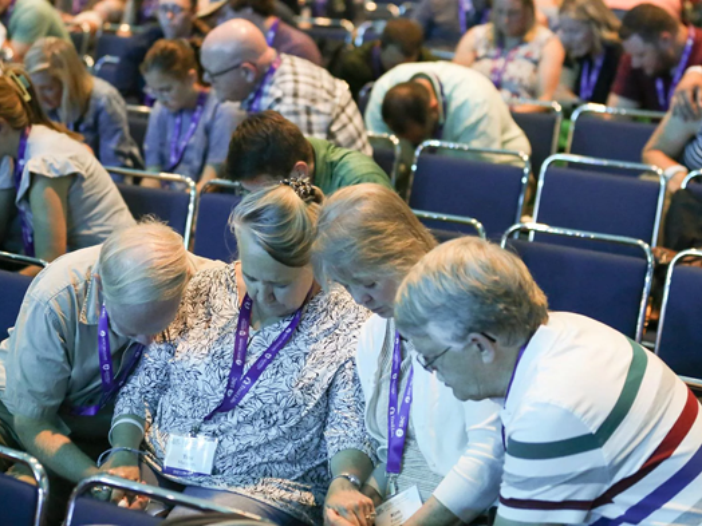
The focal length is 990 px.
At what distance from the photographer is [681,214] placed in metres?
3.81

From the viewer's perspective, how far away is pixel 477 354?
5.98 ft

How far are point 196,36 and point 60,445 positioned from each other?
13.4 feet

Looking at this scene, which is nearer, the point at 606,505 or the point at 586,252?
the point at 606,505

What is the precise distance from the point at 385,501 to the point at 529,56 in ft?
13.0

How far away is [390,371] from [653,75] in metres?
3.80

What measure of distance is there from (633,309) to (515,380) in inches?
65.2

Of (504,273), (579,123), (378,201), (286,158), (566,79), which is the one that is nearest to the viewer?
(504,273)

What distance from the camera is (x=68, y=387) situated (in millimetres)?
2561

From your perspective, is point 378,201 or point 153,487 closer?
point 153,487

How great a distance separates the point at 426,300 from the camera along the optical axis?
1.80m

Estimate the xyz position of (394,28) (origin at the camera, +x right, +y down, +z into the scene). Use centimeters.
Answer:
(25, -134, 563)

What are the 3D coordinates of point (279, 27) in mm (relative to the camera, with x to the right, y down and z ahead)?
(-421, -1384, 5777)

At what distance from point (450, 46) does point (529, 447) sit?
565cm

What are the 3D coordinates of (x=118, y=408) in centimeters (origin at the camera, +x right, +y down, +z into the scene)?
(-59, 37, 249)

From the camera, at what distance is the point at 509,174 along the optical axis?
416cm

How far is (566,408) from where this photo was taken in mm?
1720

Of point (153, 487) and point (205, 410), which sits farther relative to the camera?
point (205, 410)

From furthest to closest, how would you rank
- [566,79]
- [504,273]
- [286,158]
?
[566,79]
[286,158]
[504,273]

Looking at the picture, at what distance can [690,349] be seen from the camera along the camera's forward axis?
316 centimetres

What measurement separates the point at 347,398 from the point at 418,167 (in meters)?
2.08

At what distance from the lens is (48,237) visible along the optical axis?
11.2ft

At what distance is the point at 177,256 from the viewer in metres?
2.33
